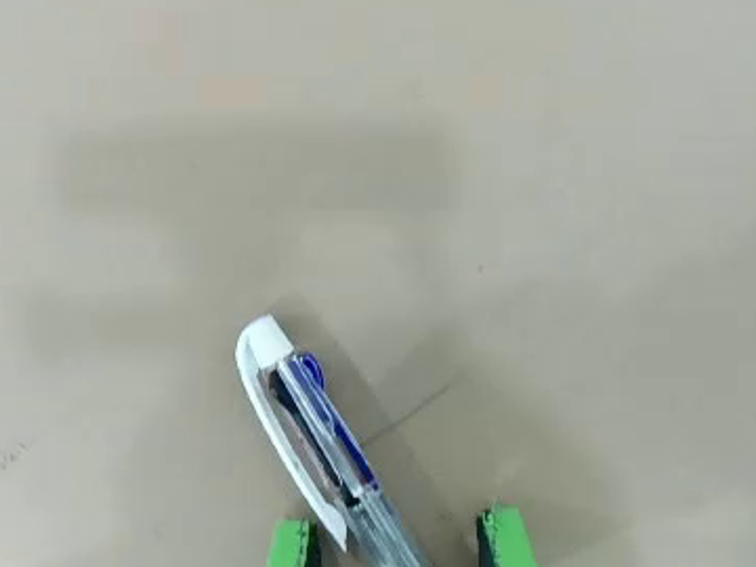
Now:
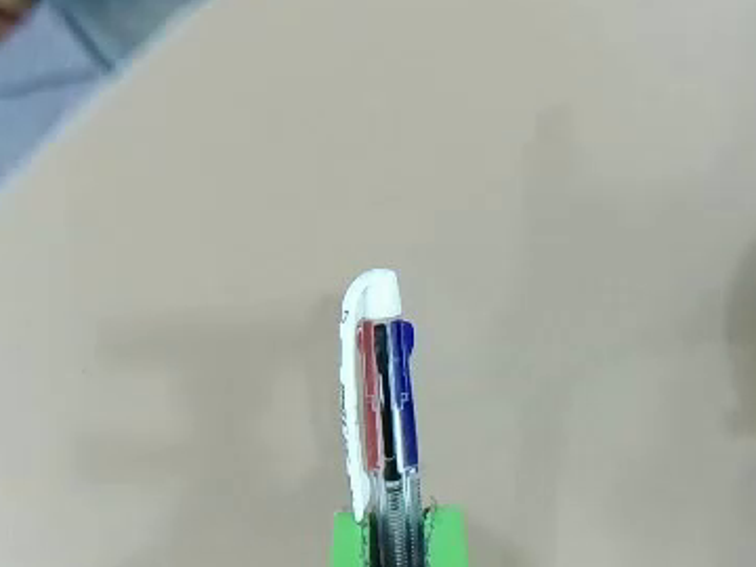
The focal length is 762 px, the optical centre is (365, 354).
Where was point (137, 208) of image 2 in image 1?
out of view
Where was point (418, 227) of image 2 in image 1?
out of view
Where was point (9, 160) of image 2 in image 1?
out of view
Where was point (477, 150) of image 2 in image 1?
out of view
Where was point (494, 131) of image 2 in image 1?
out of view
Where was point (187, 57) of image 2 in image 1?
out of view
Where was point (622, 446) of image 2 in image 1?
[700, 325]
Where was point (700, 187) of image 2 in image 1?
out of view
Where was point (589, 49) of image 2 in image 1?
out of view
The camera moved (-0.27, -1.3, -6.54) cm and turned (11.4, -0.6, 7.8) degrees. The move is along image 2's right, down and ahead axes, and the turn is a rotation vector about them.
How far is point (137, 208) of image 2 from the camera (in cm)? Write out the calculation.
Same point in image 1: out of view, so can't triangulate
Depth by eye ≈ 21.6 cm
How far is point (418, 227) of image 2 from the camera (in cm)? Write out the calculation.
Same point in image 1: out of view, so can't triangulate
Depth by eye ≈ 21.5 cm
